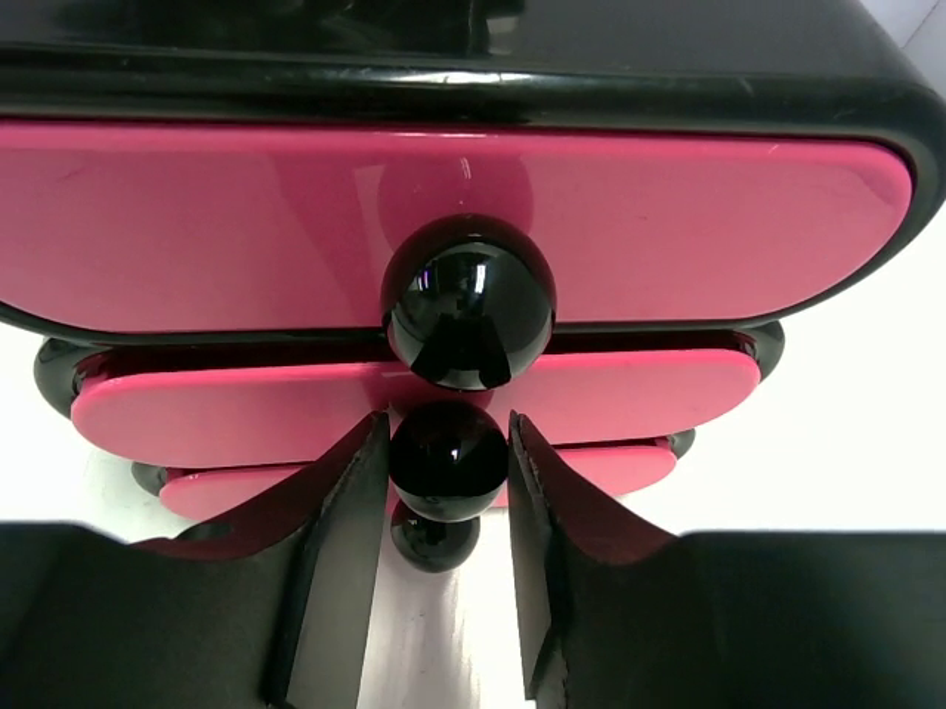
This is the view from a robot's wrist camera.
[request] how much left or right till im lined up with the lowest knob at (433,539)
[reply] 6mm left.
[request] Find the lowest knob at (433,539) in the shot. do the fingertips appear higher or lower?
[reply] Higher.
